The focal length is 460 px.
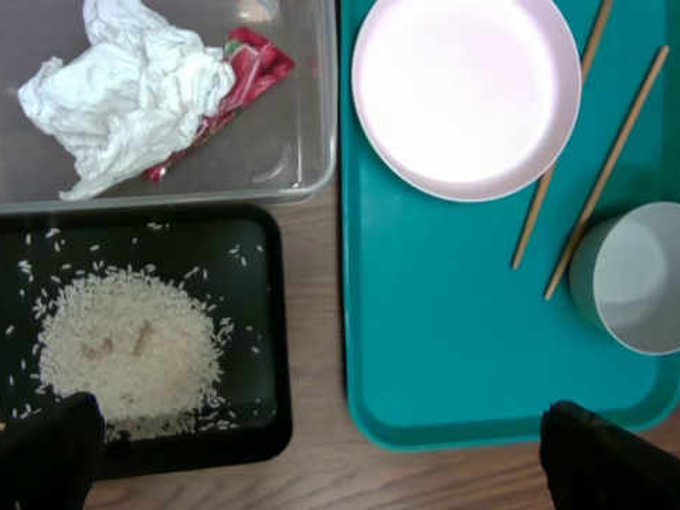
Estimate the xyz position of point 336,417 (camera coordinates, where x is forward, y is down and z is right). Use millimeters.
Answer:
(379, 134, -3)

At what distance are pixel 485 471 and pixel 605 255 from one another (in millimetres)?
213

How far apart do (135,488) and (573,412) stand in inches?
14.63

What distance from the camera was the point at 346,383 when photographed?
0.378 metres

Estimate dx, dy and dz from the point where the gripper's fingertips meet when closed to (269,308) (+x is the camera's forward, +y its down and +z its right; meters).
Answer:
(0.268, 0.008, -0.051)

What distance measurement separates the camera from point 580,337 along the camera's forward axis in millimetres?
407

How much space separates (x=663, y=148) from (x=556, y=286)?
156 millimetres

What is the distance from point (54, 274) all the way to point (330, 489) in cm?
27.8

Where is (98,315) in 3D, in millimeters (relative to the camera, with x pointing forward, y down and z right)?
(340, 46, -183)

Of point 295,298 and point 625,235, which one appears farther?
point 625,235

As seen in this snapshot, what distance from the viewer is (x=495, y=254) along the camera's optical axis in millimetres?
390

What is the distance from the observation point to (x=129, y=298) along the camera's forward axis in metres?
0.344

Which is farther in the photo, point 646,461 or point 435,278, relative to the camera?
point 435,278

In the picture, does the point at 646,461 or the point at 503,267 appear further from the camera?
the point at 503,267

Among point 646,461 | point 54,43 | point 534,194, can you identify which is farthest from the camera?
point 534,194

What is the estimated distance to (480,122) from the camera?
379mm

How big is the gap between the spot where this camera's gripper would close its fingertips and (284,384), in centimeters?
27.6

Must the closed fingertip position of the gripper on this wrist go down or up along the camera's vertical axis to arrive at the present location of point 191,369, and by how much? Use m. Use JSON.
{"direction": "down", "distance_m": 0.055}

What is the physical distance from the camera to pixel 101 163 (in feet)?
0.883

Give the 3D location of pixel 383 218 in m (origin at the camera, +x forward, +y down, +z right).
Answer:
(0.373, -0.029, 0.035)

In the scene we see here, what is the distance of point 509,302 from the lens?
39.5 centimetres

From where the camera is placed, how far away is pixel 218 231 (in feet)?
1.157

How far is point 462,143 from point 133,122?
247 mm

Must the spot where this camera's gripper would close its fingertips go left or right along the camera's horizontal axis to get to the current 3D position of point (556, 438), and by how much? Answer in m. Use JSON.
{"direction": "right", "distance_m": 0.047}

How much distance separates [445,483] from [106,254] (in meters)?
0.337

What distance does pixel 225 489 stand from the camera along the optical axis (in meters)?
0.367

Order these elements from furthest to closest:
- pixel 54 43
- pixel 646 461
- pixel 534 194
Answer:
pixel 534 194 > pixel 54 43 > pixel 646 461
